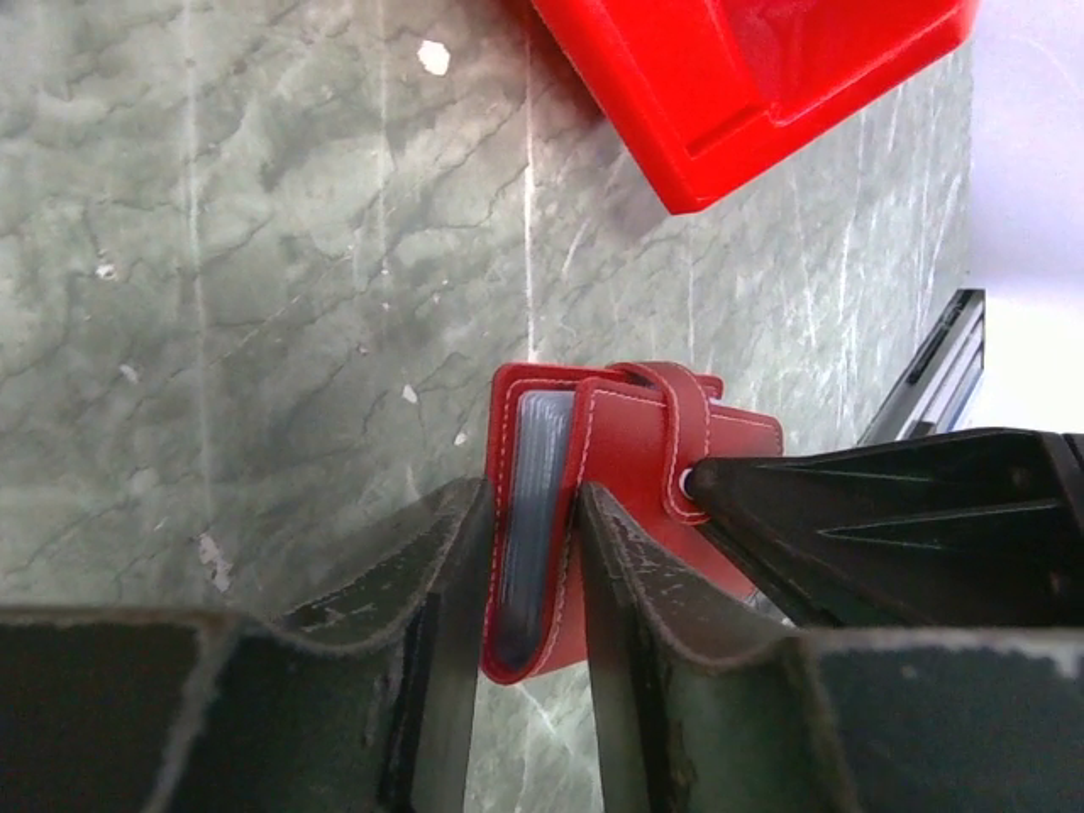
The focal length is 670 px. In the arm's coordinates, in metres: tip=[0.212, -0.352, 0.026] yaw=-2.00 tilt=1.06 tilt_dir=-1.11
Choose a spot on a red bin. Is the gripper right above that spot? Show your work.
Red bin: pixel (713, 88)
Spot straight below the gripper: (529, 490)
Error right in the picture ≈ 0.021 m
Error up in the picture ≈ 0.086 m
Picture right, in the arm's axes = (cos(yaw), sin(yaw)) = (cos(-2.00), sin(-2.00)) = (-0.416, -0.909)
Picture up, in the arm's axes = (-sin(yaw), cos(yaw)) = (0.909, -0.416)
Move = error right × picture right + error up × picture up = 0.021 × (-0.416, -0.909) + 0.086 × (0.909, -0.416) = (0.069, -0.055) m
Target = tip + move = (0.212, -0.352) + (0.069, -0.055) = (0.281, -0.407) m
Length of the move = √(0.069² + (-0.055)²) = 0.088 m
Lined up (within 0.02 m)? 0.088 ≥ 0.02, so no
